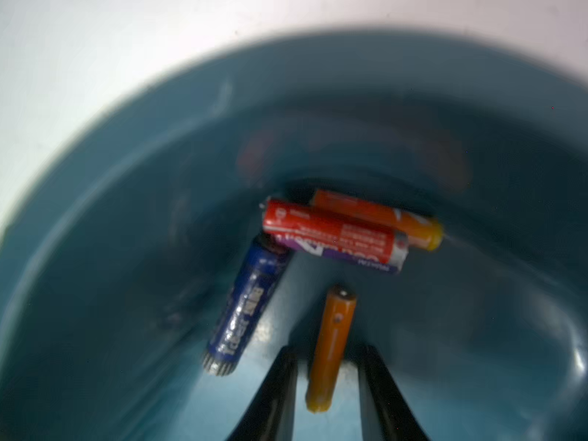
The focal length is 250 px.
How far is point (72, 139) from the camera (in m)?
0.085
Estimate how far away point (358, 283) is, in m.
0.092
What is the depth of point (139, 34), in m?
0.080
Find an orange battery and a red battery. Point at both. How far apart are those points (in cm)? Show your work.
Orange battery: pixel (341, 300), depth ≈ 8.6 cm
Red battery: pixel (331, 235), depth ≈ 7.3 cm
Offset across the image ≈ 2.2 cm
Depth offset = 8.6 − 7.3 = 1.3 cm
Total distance = √(offset across the image² + depth offset²) = √(2.2² + 1.3²) = 2.6 cm
